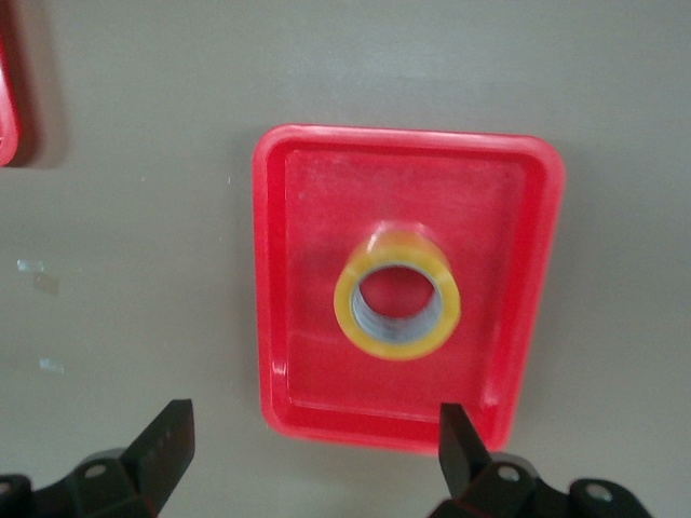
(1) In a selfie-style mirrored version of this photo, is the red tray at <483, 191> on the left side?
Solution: yes
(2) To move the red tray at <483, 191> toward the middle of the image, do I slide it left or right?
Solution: left
